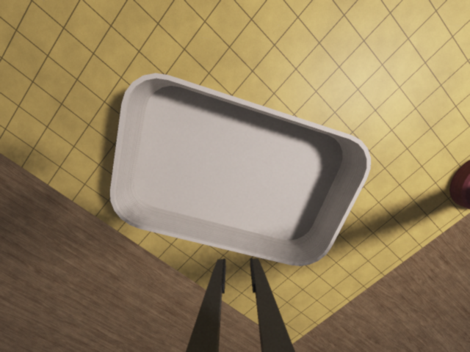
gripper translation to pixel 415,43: 231 mm to the right, then 159 mm up, then 206 mm forward
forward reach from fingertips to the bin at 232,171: 189 mm
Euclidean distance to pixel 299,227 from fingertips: 239 mm
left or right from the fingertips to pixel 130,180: left
